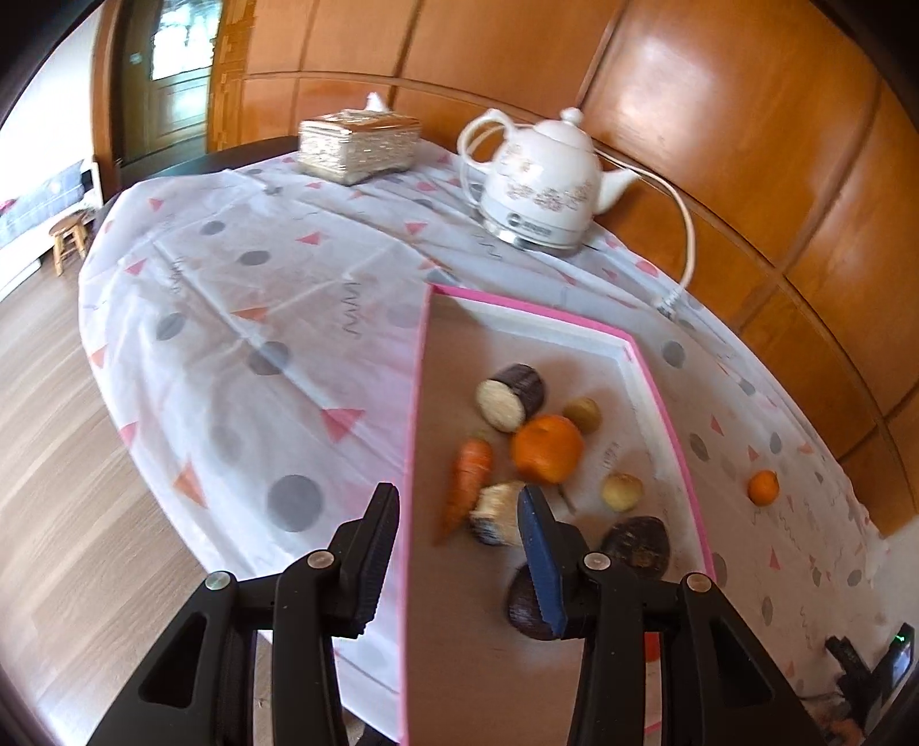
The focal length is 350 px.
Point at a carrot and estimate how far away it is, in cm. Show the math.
Pixel: (474, 459)
Endpoints: (457, 527), (480, 437)
Apparent size = sqrt((480 - 457)**2 + (527 - 437)**2) = 93 px
Real size ~ 4.9 cm
Depth = focal length * real size / apparent size = 350 * 4.9 / 93 = 18.4 cm
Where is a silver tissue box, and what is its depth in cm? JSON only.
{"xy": [349, 146], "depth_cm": 37.4}
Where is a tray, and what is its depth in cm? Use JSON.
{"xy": [477, 682], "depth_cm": 12.6}
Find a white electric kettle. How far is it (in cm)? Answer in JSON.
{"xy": [547, 185], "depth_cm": 34.4}
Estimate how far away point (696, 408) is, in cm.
30.8
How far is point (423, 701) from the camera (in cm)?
11.5
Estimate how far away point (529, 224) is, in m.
0.39
